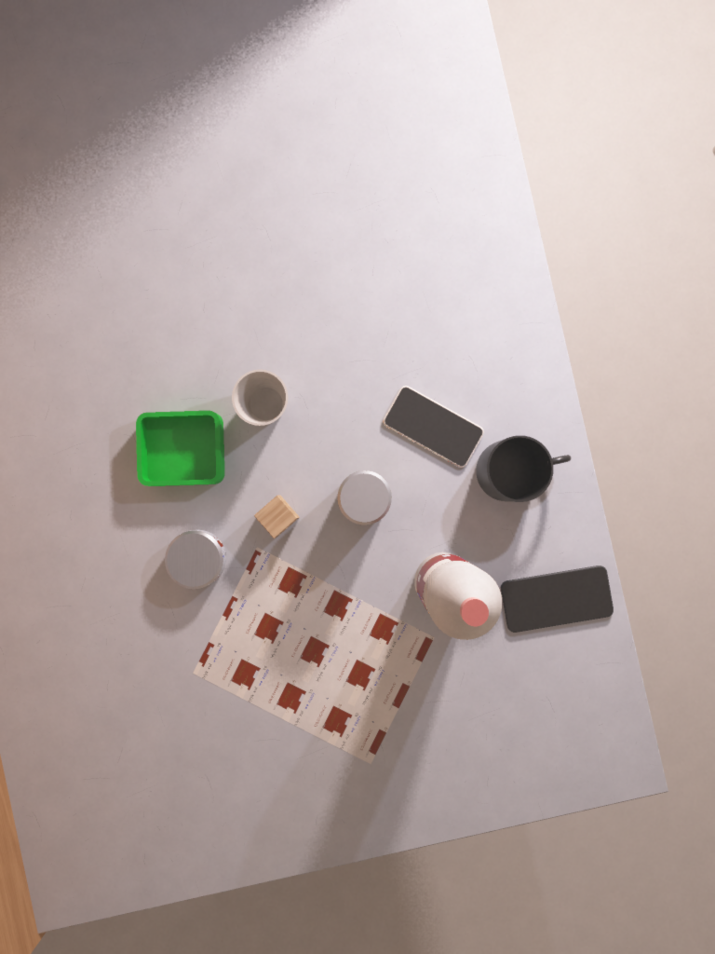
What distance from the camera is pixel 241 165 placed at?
3.901ft

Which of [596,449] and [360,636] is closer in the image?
[360,636]

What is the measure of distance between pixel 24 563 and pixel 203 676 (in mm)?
316

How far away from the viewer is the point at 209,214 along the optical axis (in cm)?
118.7

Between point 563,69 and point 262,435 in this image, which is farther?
point 563,69

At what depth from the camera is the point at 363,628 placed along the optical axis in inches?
46.17

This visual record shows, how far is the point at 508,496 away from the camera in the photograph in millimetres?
1174

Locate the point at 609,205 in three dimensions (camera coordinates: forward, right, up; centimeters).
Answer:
(183.1, 58.6, 63.1)

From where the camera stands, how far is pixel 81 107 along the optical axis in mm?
1191

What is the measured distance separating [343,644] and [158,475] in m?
0.373

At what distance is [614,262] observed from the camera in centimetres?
182.8

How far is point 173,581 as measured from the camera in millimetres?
1174

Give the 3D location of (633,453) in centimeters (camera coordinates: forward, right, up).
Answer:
(181.8, 63.8, 5.5)

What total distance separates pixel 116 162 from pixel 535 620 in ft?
3.056

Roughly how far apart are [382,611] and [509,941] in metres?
1.100

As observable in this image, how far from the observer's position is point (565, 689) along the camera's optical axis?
117.1cm
